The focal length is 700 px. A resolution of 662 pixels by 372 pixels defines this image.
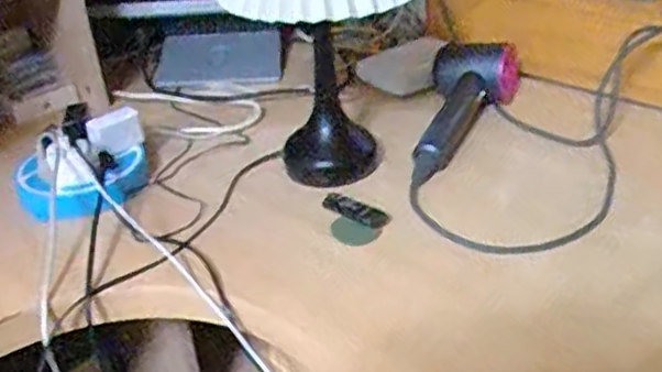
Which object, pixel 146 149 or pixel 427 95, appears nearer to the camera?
pixel 146 149

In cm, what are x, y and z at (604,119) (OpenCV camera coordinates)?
(31.7, -7.7, 81.2)

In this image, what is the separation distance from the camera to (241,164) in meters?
0.836

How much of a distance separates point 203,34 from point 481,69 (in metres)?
0.470

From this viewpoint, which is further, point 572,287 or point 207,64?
point 207,64

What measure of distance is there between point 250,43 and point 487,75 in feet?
1.412

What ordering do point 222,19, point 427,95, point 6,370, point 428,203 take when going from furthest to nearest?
1. point 222,19
2. point 427,95
3. point 428,203
4. point 6,370

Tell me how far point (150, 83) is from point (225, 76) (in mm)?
122

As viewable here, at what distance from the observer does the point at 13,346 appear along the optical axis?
64.3 centimetres

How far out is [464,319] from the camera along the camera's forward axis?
0.671 meters

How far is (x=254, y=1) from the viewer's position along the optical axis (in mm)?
647

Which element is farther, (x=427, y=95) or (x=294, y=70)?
(x=294, y=70)

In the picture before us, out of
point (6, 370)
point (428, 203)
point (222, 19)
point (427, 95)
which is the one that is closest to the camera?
point (6, 370)

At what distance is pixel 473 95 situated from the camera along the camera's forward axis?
88.2cm

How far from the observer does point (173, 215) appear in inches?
29.65

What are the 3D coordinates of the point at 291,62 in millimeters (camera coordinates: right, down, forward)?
(-64, -202, 1146)

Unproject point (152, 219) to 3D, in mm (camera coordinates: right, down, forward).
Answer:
(-193, 36, 756)

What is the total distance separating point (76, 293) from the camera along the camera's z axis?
652 millimetres

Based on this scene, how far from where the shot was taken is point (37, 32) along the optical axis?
1055 mm

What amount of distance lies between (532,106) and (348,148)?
0.399m

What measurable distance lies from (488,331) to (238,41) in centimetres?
68.8

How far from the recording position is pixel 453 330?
66.9cm

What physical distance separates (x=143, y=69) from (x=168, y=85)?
0.045 meters
